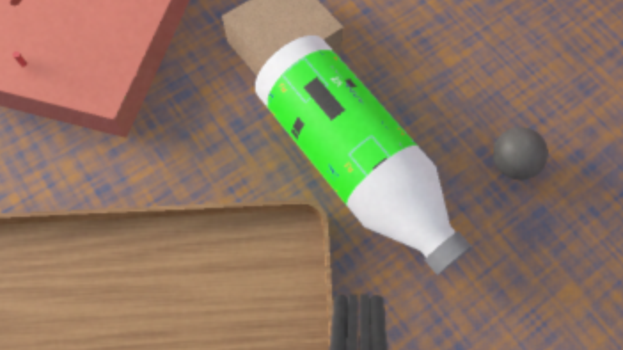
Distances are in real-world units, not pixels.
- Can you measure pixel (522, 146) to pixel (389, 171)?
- about 4.2 in
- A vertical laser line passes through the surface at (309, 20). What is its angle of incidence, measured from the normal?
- about 0°
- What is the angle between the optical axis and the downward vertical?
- about 23°
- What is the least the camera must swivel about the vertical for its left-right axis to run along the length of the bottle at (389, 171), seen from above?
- about 54°
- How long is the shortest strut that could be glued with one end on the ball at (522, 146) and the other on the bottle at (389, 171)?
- about 2.1 in
